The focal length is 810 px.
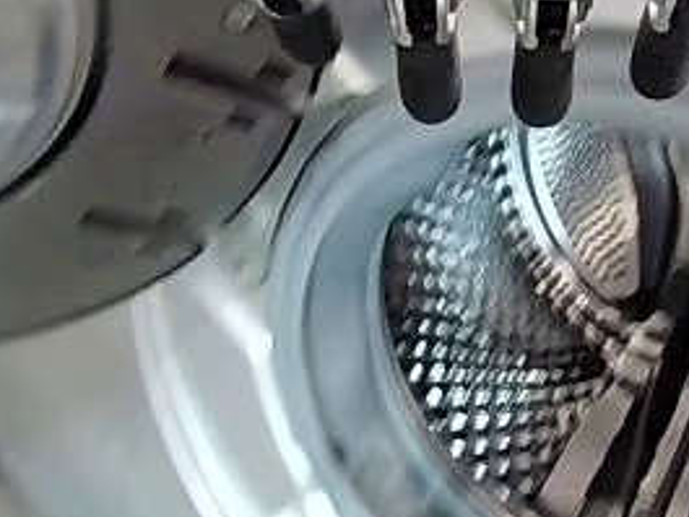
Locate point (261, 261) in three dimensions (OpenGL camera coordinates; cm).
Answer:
(-3.8, -0.1, -40.6)

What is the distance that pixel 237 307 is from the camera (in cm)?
43.1

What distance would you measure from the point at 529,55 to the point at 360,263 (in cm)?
24.1

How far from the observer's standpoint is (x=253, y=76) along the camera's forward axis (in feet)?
0.995

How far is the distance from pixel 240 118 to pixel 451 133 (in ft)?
0.269

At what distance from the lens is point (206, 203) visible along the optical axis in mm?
364

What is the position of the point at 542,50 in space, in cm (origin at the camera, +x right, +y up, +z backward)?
(4.2, 4.5, -16.7)

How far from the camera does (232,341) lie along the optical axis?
1.453ft

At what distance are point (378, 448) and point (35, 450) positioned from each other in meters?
0.247

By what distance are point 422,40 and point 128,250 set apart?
0.235 metres

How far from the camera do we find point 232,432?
465 millimetres

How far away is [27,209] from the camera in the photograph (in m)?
0.324

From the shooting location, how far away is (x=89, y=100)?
0.286 metres

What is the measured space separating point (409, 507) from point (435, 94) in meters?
0.324

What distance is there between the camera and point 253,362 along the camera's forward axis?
0.443 m

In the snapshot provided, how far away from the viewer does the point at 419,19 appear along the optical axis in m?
0.162

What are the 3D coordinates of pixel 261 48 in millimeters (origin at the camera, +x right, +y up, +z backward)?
(-28, 74, -290)
